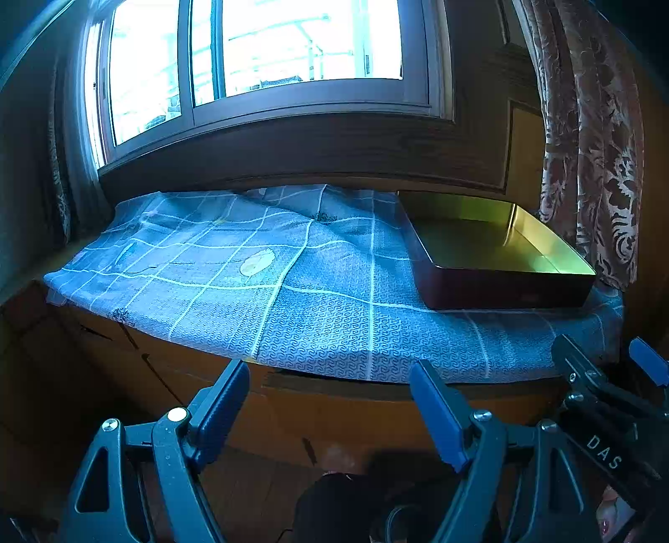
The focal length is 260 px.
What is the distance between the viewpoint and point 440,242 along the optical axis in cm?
41.7

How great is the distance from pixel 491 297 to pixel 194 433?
281mm

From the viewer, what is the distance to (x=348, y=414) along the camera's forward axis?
23.2cm

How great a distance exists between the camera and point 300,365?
0.213 m

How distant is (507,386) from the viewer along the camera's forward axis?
196mm

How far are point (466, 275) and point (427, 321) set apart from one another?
60 mm

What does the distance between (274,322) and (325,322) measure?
49 millimetres

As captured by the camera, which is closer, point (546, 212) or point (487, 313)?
point (487, 313)

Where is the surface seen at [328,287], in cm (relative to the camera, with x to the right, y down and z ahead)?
(-0.3, -0.1, 28.3)

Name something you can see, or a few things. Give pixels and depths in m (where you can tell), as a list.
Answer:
- two-pane window (259, 53)
- wooden table (356, 408): 0.222 m
- blue grid-patterned cloth (293, 293): 0.276 m

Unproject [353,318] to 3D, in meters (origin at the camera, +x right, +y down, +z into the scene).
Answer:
(0.021, 0.027, 0.244)

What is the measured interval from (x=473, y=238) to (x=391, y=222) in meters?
0.165

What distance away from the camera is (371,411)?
8.73 inches

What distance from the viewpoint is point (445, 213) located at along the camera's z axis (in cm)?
49.9

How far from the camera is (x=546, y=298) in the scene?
0.754 ft

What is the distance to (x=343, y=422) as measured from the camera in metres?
0.243

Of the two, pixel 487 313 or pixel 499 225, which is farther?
pixel 499 225

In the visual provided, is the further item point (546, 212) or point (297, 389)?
point (546, 212)
